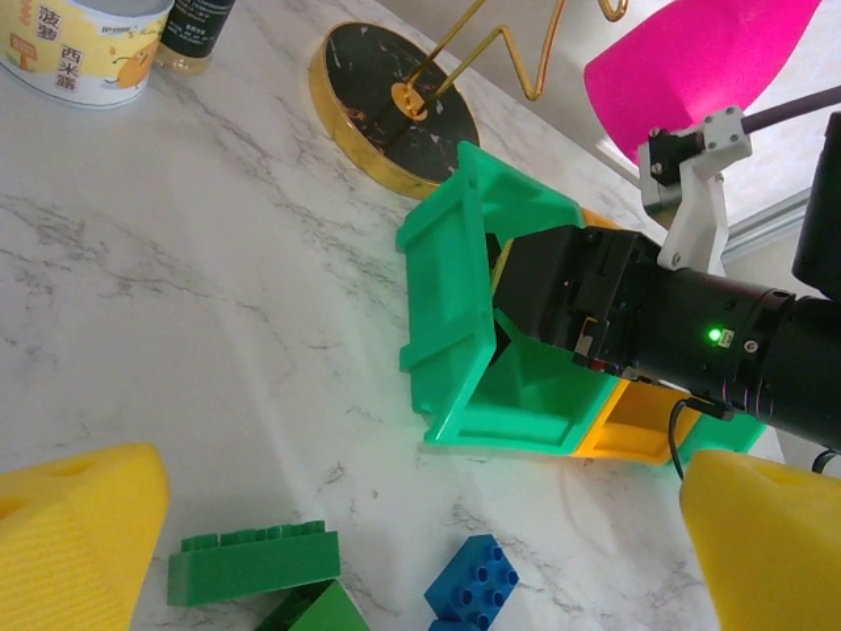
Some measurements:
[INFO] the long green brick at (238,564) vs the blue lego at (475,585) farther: the blue lego
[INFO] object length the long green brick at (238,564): 7 cm
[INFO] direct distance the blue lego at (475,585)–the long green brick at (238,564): 13 cm
